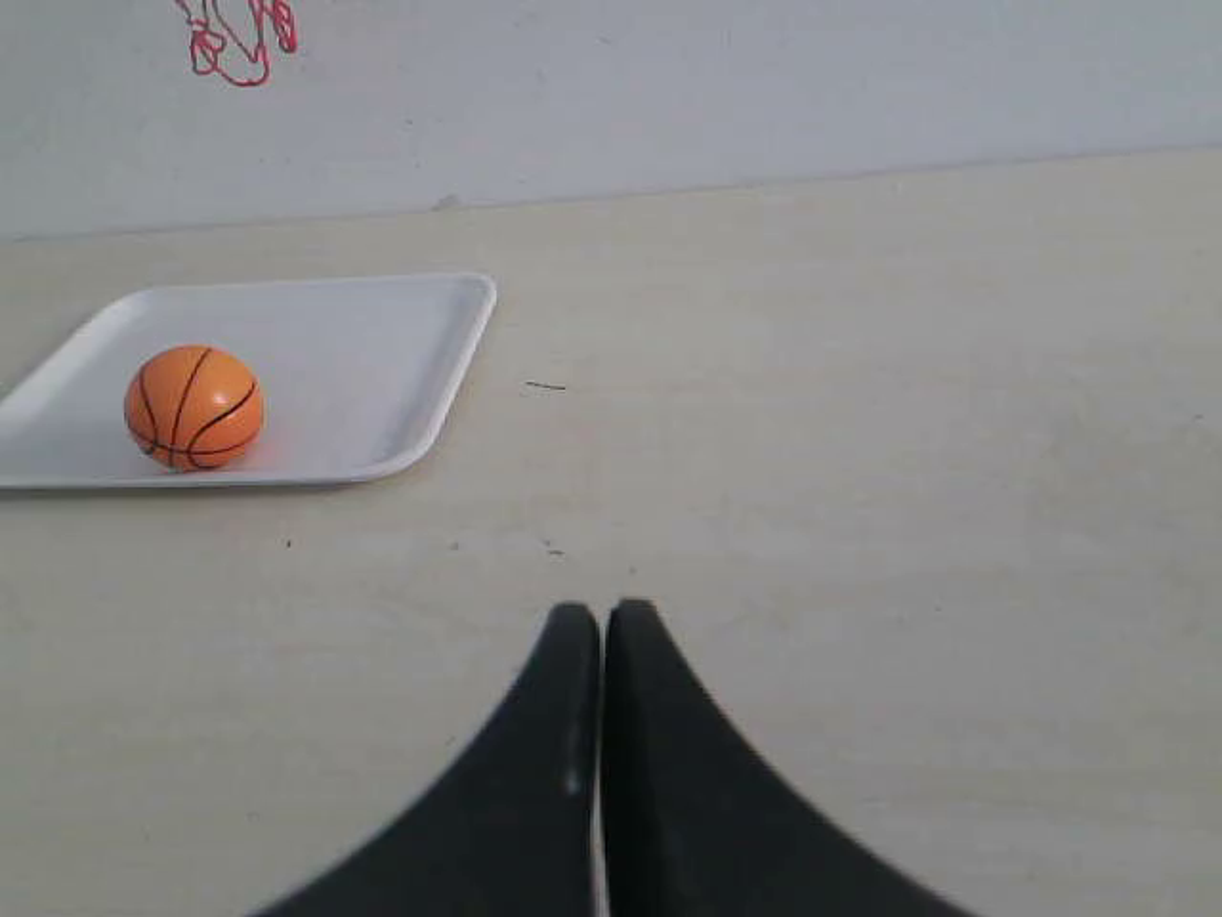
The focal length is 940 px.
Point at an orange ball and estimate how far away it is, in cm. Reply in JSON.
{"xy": [193, 405], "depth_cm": 42.3}
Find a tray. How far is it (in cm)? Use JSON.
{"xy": [384, 344], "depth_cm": 53.7}
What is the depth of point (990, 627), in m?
0.32
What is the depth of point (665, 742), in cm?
8.3
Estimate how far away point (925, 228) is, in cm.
56.2
